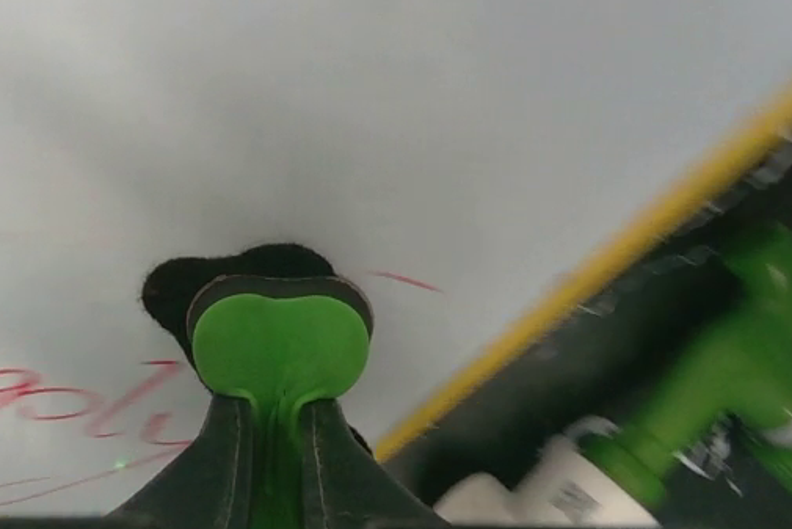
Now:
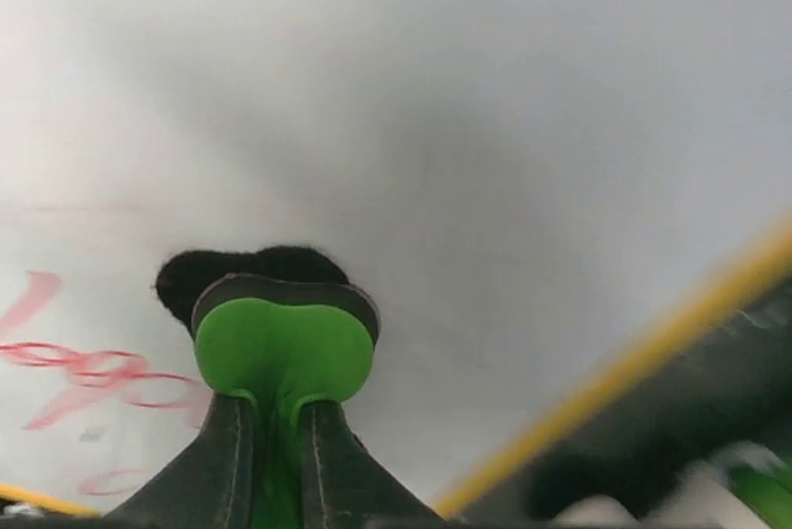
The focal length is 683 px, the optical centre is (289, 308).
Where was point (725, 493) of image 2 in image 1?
[578, 458]
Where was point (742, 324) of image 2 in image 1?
[581, 314]
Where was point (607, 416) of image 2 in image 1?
[478, 402]
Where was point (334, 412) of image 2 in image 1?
on the gripper
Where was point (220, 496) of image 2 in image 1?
on the gripper
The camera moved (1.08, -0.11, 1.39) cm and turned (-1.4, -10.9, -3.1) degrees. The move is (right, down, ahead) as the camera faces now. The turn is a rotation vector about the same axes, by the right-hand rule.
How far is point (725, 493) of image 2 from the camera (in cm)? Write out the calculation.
Same point in image 1: (578, 458)
Lens distortion: small
With the camera's turn undone = (578, 458) rotated by (1.4, 10.9, 3.1) degrees = (735, 476)
Parallax in y = 476 - 493 = -17 px
Pixels from centre = 476 - 308 = 168 px
Depth = (focal length × move down - pixels from centre × move ahead) / parallax = (683 × (-0.11) - 168 × 1.39) / (-17) = (-75.13 - 233.52) / (-17) = -308.65 / (-17) = 18.2 cm
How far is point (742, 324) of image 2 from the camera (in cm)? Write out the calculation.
Same point in image 1: (581, 314)
Lens distortion: small
With the camera's turn undone = (581, 314) rotated by (1.4, 10.9, 3.1) degrees = (750, 318)
Parallax in x = 750 - 742 = 8 px, too small to triangulate
Estimated depth ≈ 19.6 cm
